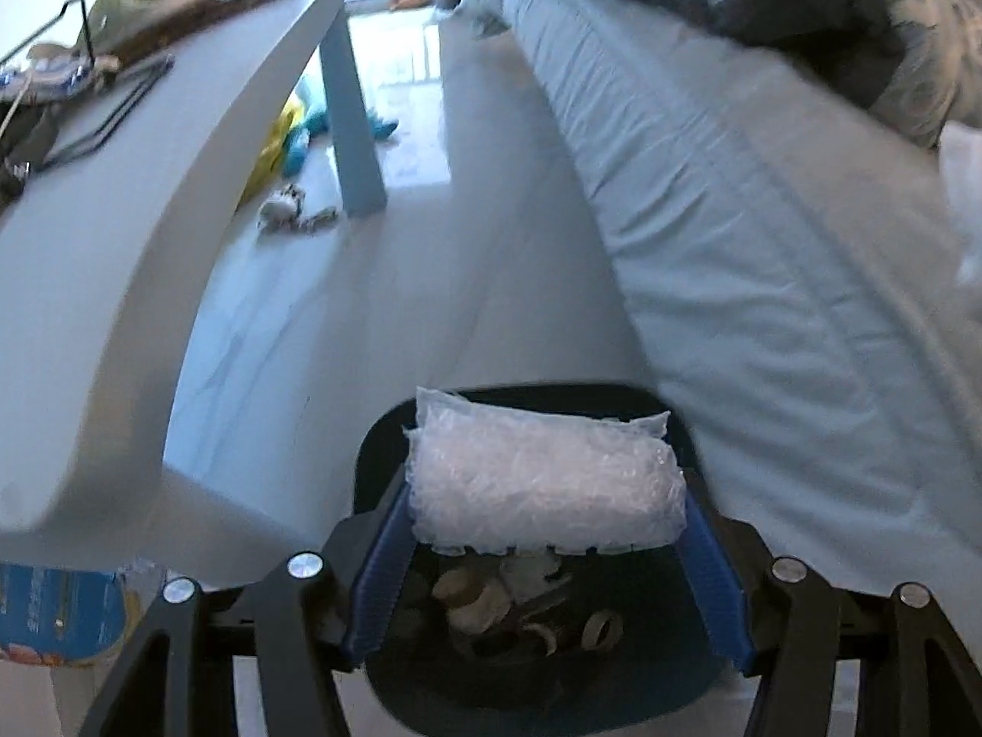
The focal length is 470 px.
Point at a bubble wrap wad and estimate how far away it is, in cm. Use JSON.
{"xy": [540, 487], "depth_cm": 10.0}
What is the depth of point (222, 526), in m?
0.182
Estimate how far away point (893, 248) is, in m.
0.199
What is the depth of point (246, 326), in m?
0.631
